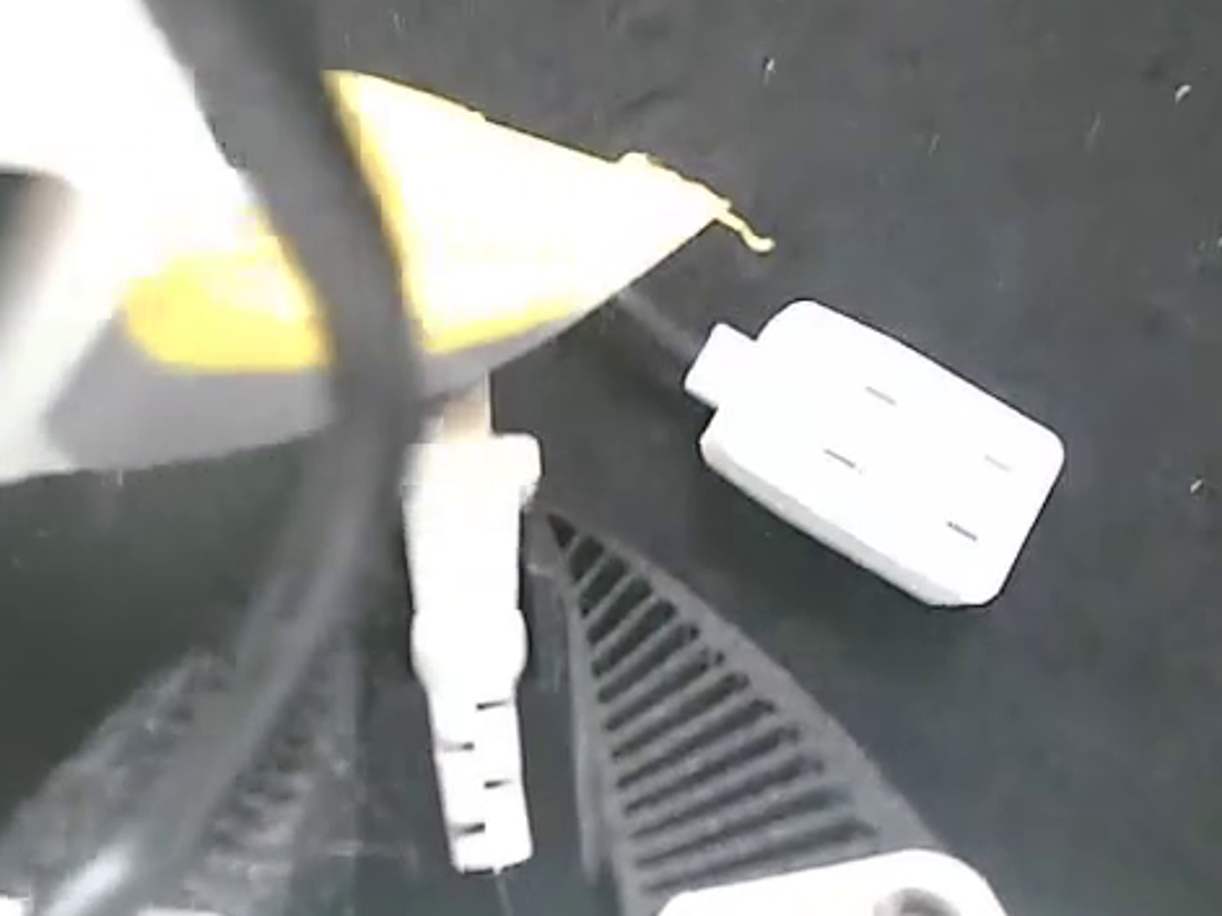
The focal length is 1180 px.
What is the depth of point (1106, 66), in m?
0.22
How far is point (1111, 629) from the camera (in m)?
0.20
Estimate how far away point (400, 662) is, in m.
0.12
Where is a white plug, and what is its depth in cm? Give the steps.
Position in the image: (473, 650)
Edge pixels: (411, 626), (525, 629)
Span in pixels = sqrt((525 - 411)^2 + (629 - 626)^2) = 114 px
True span: about 1.2 cm
Distance = focal length * true span / span in pixels = 1180 * 1.2 / 114 = 12.4 cm
